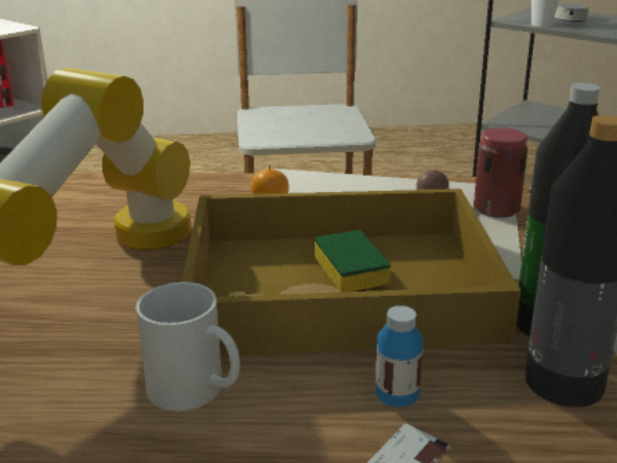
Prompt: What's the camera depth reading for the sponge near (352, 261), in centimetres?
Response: Roughly 100.3 centimetres.

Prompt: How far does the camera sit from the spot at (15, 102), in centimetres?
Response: Roughly 247.7 centimetres.

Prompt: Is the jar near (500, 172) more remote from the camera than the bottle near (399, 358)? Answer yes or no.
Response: Yes.

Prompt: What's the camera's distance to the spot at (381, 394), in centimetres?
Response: Roughly 80.6 centimetres.

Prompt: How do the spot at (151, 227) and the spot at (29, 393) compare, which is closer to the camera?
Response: The spot at (29, 393).

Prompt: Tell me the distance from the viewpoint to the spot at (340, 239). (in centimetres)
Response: Roughly 106.1 centimetres.

